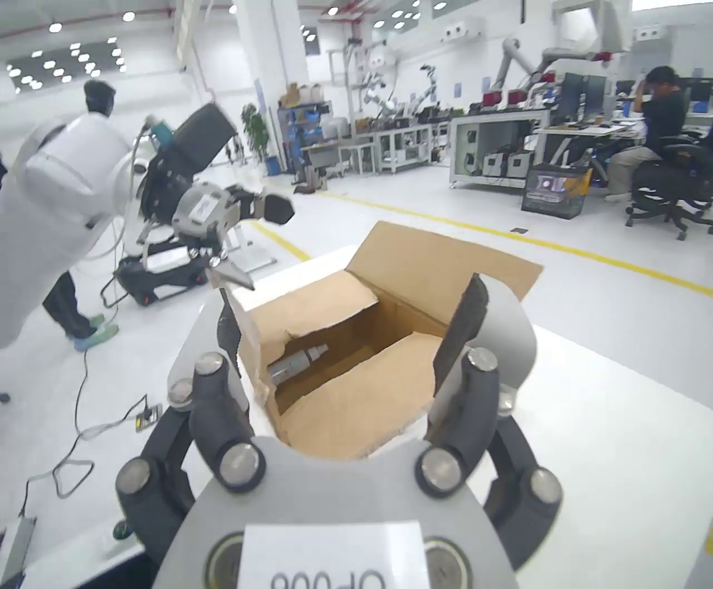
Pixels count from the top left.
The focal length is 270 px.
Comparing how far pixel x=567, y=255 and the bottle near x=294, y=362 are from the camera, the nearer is the bottle near x=294, y=362.
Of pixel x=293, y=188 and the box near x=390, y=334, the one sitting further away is pixel x=293, y=188.
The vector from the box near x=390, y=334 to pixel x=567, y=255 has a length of 7.1 feet.
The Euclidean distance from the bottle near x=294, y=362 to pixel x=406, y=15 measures 26.9 feet.
